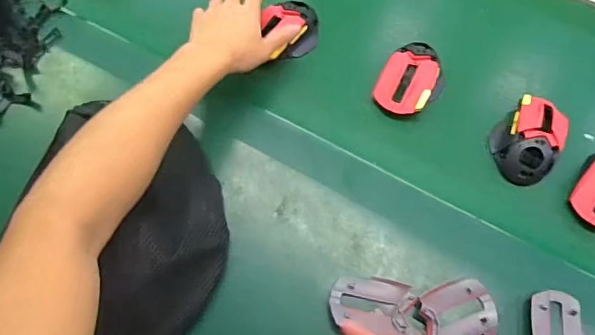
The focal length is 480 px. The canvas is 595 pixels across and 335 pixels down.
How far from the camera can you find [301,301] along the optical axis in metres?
0.483

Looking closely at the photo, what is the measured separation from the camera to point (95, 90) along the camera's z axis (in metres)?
0.565

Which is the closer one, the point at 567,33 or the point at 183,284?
the point at 183,284

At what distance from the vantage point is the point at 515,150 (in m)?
0.555

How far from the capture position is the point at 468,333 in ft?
1.537

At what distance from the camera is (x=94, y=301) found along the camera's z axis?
320 millimetres

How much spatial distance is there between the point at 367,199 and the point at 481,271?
0.495 feet

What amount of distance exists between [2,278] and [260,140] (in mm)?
305

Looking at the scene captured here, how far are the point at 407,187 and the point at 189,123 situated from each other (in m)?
0.263

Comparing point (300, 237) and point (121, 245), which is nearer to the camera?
point (121, 245)

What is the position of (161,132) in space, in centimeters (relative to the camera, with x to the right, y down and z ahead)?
(-11.7, -3.0, 41.4)

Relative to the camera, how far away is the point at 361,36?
659 mm

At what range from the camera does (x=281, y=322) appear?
474mm

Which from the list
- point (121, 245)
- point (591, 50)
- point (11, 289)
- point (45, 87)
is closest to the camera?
point (11, 289)

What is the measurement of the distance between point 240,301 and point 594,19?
0.609m

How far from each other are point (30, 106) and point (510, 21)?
647 millimetres

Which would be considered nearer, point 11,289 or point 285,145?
point 11,289

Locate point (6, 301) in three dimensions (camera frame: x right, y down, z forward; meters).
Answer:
(-0.170, 0.078, 0.276)

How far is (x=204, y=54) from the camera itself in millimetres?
473

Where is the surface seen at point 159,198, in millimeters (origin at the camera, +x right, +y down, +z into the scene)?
(-132, 30, 458)

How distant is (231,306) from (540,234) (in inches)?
14.08

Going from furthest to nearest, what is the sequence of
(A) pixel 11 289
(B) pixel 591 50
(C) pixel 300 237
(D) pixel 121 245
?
(B) pixel 591 50 → (C) pixel 300 237 → (D) pixel 121 245 → (A) pixel 11 289

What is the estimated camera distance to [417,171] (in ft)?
1.883
